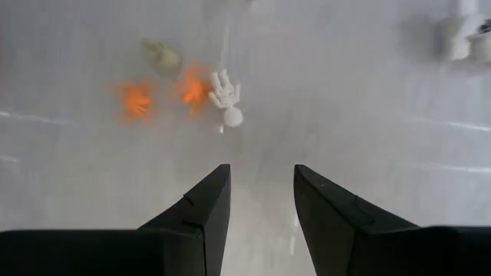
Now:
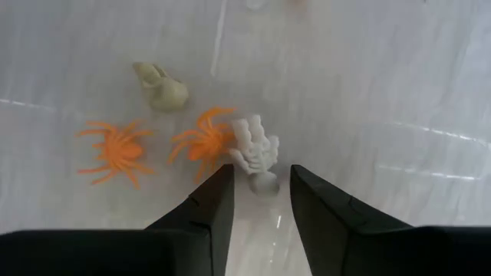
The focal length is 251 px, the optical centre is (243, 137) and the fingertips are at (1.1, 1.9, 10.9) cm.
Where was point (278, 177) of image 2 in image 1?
[245, 114]
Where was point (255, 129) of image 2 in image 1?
[223, 78]
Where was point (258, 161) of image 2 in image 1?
[225, 99]
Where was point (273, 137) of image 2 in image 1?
[237, 85]
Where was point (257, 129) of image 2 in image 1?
[224, 78]
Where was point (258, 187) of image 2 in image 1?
[229, 117]
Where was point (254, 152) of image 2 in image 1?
[222, 93]
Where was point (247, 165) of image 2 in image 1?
[219, 102]
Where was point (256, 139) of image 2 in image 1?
[224, 85]
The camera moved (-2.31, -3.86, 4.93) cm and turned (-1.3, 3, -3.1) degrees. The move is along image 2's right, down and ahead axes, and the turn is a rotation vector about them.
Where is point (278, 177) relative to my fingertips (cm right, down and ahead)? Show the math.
Match in image 1: (245, 114)
Lens distortion: small
Corrected for the turn = (245, 114) rotated by (1.3, -3, 3.1) degrees = (233, 108)
Parallax in y = 108 - 177 = -69 px
Pixels from centre = 108 - 137 = -29 px
Depth = (focal length * move down - pixels from centre * move ahead) / parallax = (251 * (-3.86) - (-29) * 4.93) / (-69) = (-968.86 - (-142.97)) / (-69) = -825.89 / (-69) = 12.0 cm
Right of the camera = (x - centre x) * depth / focal length = (278 - 243) * 12.0 / 251 = 1.7 cm
Down from the camera = (y - centre y) * depth / focal length = (177 - 137) * 12.0 / 251 = 1.9 cm
Offset = (right, down, depth) - fingertips = (1.7, 1.9, 12.0) - (1.1, 1.9, 10.9) = (0.6, 0.0, 1.1) cm
Would the fingertips close on that exact spot? maybe
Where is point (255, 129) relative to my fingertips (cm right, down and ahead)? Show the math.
Match in image 1: (223, 78)
Lens distortion: small
Corrected for the turn = (223, 78) rotated by (1.3, -3, 3.1) degrees = (213, 70)
Parallax in y = 70 - 129 = -59 px
Pixels from centre = 70 - 137 = -67 px
Depth = (focal length * move down - pixels from centre * move ahead) / parallax = (251 * (-3.86) - (-67) * 4.93) / (-59) = (-968.86 - (-330.31)) / (-59) = -638.55 / (-59) = 10.8 cm
Right of the camera = (x - centre x) * depth / focal length = (255 - 243) * 10.8 / 251 = 0.5 cm
Down from the camera = (y - centre y) * depth / focal length = (129 - 137) * 10.8 / 251 = -0.3 cm
Offset = (right, down, depth) - fingertips = (0.5, -0.3, 10.8) - (1.1, 1.9, 10.9) = (-0.6, -2.2, -0.1) cm
Would the fingertips close on that exact spot? no
